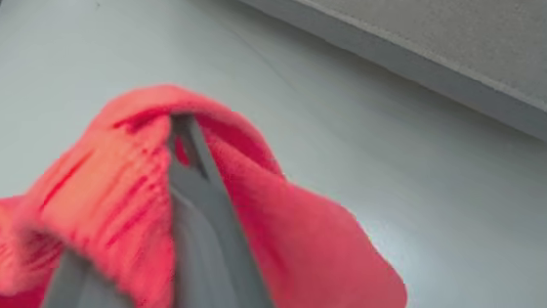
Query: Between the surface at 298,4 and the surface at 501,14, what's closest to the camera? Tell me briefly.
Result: The surface at 501,14, by the look of it.
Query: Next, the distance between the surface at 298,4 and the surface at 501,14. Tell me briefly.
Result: That's roughly 0.186 m.
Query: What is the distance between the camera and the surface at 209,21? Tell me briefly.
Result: I'd say 0.617 m.
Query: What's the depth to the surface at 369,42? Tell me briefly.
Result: I'd say 0.494 m.
